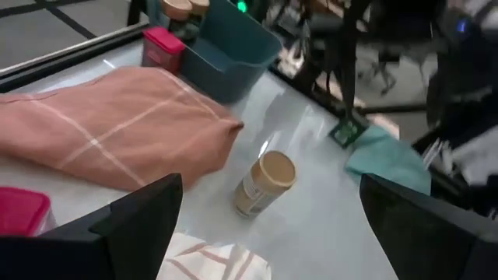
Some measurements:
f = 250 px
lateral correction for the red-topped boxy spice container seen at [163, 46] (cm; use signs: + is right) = -16.8
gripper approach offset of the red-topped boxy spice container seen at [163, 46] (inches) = 15.2
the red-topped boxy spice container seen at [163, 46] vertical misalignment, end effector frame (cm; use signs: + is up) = 6.4
